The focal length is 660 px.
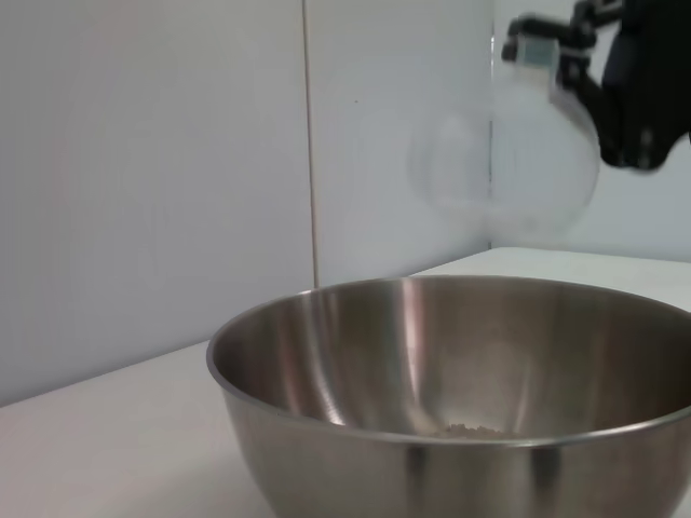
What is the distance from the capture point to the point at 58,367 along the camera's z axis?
19.58 inches

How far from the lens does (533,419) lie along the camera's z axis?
1.159 ft

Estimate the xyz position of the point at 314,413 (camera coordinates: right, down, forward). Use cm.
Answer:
(-1.3, 8.1, 35.1)

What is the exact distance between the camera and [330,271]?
2.340ft

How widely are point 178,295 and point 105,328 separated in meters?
0.069

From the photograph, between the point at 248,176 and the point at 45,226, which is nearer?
the point at 45,226

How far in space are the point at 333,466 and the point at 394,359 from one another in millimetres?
170

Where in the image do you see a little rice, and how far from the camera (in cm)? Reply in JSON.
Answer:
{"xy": [469, 430], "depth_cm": 36.8}

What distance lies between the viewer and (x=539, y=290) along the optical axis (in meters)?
0.367

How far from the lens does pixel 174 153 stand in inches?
21.50

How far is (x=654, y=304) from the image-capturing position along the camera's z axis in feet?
1.028

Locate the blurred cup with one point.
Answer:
(507, 162)

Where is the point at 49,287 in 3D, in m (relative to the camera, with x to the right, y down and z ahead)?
(-0.210, 0.019, 0.482)

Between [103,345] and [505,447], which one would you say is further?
[103,345]

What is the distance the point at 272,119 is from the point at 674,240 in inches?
20.62

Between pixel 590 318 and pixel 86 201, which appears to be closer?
pixel 590 318

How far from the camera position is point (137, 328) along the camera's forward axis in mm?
541

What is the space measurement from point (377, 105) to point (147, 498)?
52.4cm

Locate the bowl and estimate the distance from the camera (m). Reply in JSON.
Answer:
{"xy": [432, 378], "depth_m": 0.379}

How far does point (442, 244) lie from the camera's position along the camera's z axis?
0.887 metres
